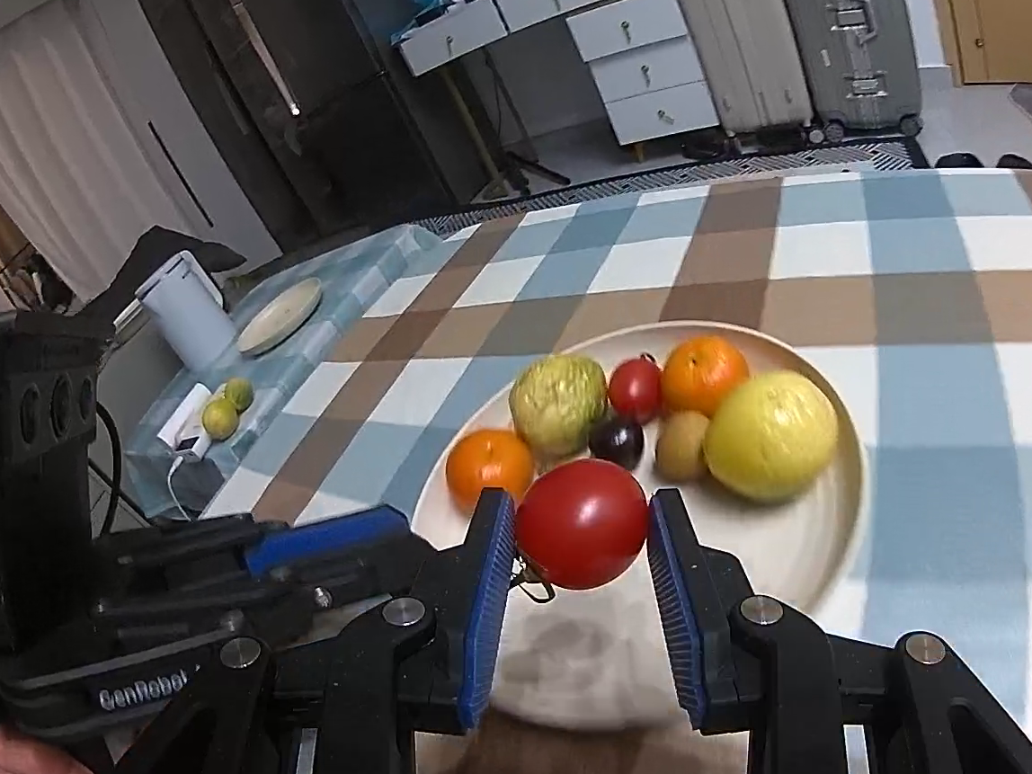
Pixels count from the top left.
<question>Would the gripper need to open less wide for the red tomato at x=580, y=528 than for the wrinkled yellow fruit at x=769, y=439?</question>
<answer>yes</answer>
<question>To bring the wrinkled yellow fruit at x=769, y=439 into the middle of the view after focusing on the red tomato at x=580, y=528, should I tell the operator to pan right or left?</question>
<answer>right</answer>
<question>Suppose I flip the picture like a mirror. Where does the wrinkled yellow fruit at x=769, y=439 land relative to the red tomato at x=580, y=528: left or right?</question>
<answer>left</answer>
<question>In a nearest-first ordering of the wrinkled yellow fruit at x=769, y=439 and the red tomato at x=580, y=528 by distance from the camera, would placing the red tomato at x=580, y=528 first be wrong or correct?</question>
<answer>correct</answer>
<question>If a grasp were aimed at the exact centre of this view, on which side of the cream plate at x=295, y=305 would the gripper close, right or left?</question>
<answer>right</answer>
<question>If the red tomato at x=580, y=528 and the wrinkled yellow fruit at x=769, y=439 were each packed in a box cut exactly to size, which box would the red tomato at x=580, y=528 go into, the smaller box or the bigger box?</question>
<answer>the smaller box</answer>
